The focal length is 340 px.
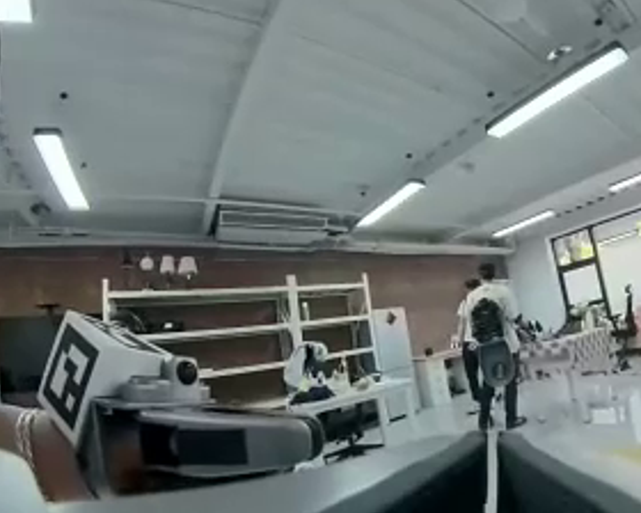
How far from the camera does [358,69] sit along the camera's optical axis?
241.4 cm

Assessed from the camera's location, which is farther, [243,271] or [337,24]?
[243,271]

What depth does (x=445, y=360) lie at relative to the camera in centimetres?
533.4

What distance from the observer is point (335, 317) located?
5.14 m

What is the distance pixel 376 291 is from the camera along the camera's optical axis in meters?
5.55

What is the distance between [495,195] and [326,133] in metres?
2.70

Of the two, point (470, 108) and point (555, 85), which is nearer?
point (555, 85)

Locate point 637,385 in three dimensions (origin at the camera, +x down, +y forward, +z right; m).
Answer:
(1.566, 2.606, 3.406)

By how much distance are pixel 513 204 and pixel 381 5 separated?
3.56 metres

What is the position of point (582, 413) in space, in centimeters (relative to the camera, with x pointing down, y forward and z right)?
(164.5, 254.4, 243.7)

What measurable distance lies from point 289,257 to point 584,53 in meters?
4.47

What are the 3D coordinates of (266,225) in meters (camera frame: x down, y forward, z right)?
(-0.362, 4.420, -0.642)

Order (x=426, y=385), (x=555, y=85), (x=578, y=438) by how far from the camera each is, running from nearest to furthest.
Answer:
(x=555, y=85) < (x=578, y=438) < (x=426, y=385)

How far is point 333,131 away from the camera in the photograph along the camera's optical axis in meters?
3.18

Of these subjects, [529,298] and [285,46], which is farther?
[529,298]

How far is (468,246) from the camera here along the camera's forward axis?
5180mm

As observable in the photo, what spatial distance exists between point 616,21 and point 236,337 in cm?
514.3

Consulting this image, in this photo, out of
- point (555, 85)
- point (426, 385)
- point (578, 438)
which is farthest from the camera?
point (426, 385)

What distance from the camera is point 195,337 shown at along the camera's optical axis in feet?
13.69

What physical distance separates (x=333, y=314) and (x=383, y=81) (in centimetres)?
343.0

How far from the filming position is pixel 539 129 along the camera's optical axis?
2.89m

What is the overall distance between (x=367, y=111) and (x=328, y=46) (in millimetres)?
776

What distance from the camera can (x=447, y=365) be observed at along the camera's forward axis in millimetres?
5254
